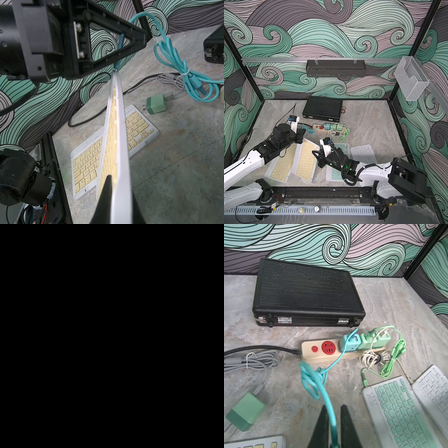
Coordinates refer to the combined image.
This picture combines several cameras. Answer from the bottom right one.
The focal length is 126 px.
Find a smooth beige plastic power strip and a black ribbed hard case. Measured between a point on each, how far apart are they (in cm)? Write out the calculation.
Smooth beige plastic power strip: pixel (308, 348), depth ≈ 30.5 cm
Black ribbed hard case: pixel (305, 287), depth ≈ 35.9 cm
Gap across the image ≈ 15.9 cm
Depth gap = 35.9 - 30.5 = 5.4 cm
Straight-line distance = sqrt(gap across the image^2 + depth gap^2) = sqrt(15.9^2 + 5.4^2) = 16.8 cm
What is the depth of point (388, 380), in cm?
34.5
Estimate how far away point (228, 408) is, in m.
0.23
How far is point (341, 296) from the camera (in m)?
0.38
